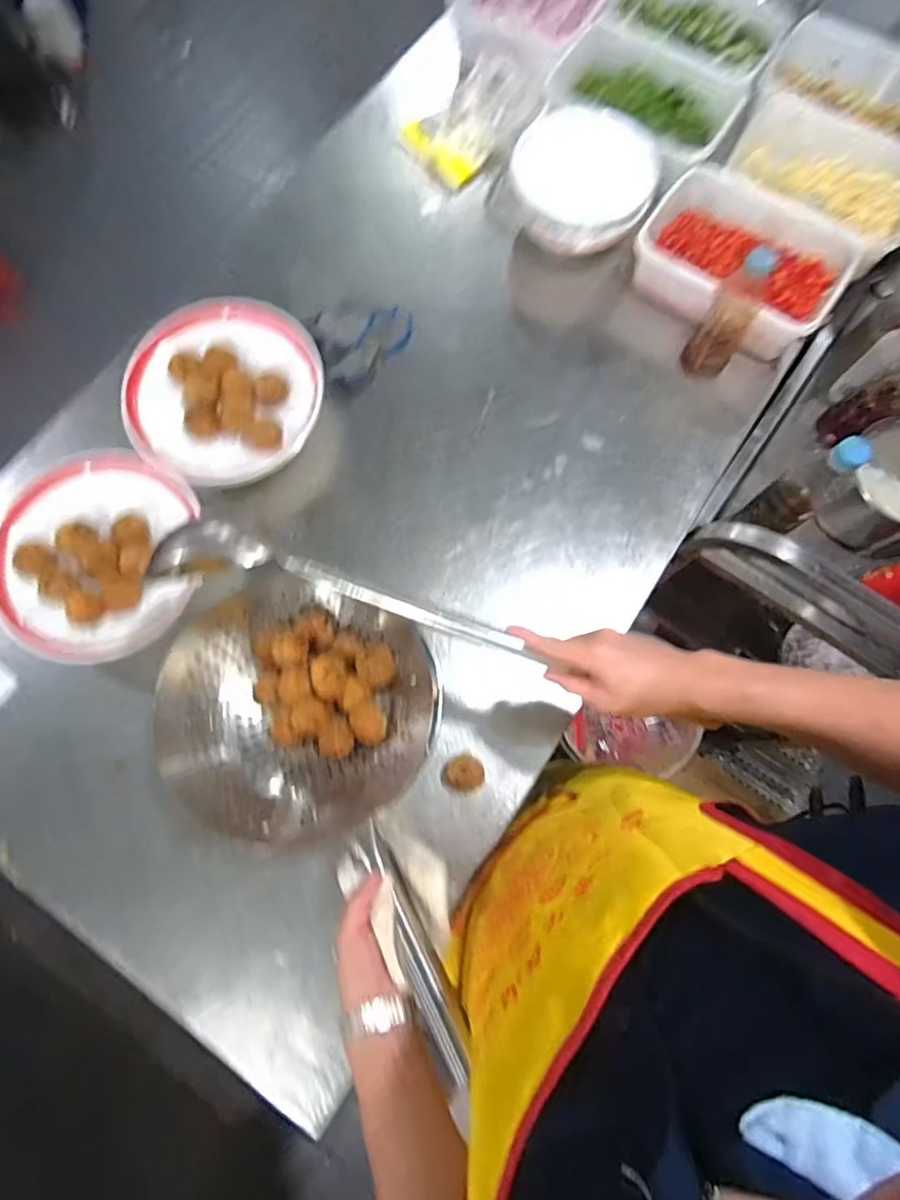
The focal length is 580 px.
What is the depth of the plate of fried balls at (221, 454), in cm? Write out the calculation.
Opposite edges: (121, 392), (324, 392)
Actual size ≈ 26.2 cm
Size in the image = 324 - 121 = 203 px
Depth = focal length * actual size / size in the image = 580 * 26.2 / 203 = 74.9 cm
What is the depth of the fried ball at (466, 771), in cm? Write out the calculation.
Opposite edges: (442, 774), (485, 774)
Actual size ≈ 4.9 cm
Size in the image = 485 - 442 = 43 px
Depth = focal length * actual size / size in the image = 580 * 4.9 / 43 = 66.1 cm
